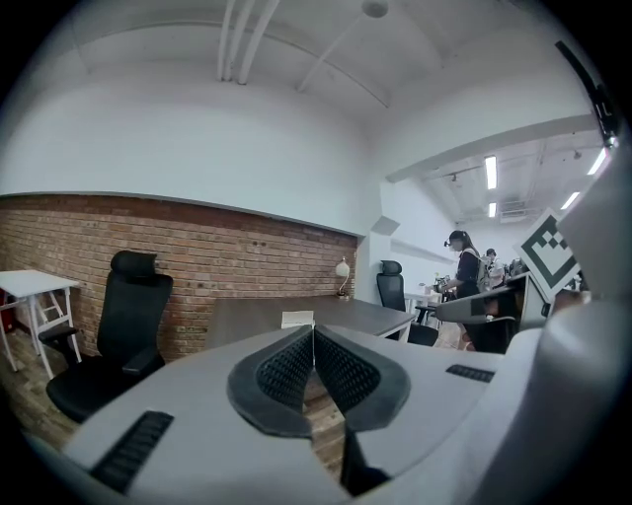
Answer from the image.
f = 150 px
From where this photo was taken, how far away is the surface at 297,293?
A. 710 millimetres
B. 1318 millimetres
B.
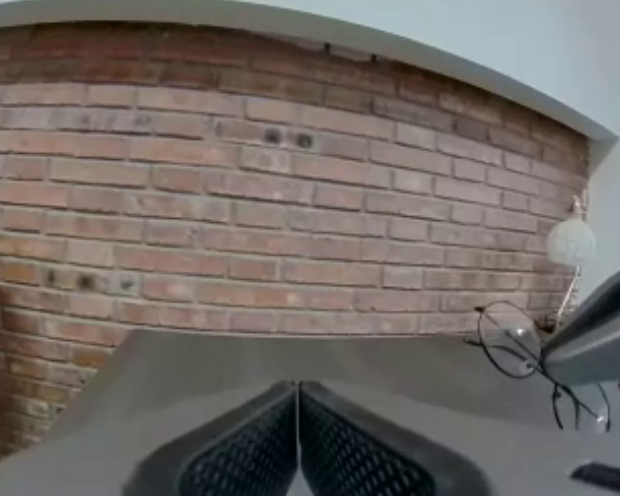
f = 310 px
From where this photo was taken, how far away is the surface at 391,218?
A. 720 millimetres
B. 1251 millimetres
A.
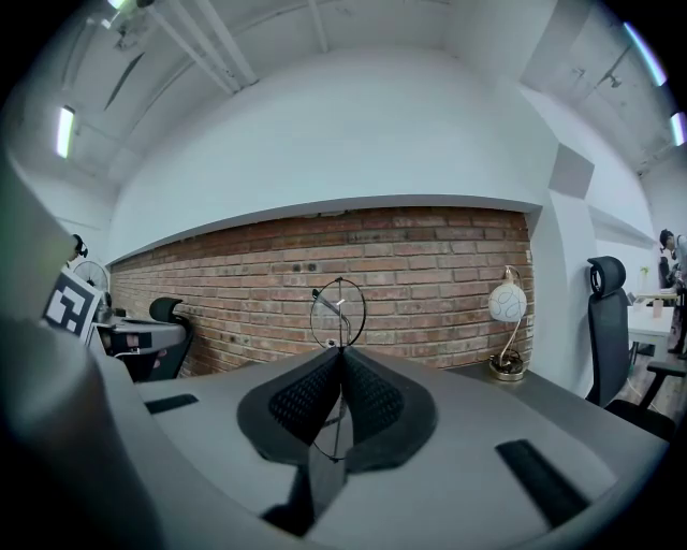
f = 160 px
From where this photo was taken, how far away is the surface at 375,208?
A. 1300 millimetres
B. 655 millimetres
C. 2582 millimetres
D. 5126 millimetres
B.
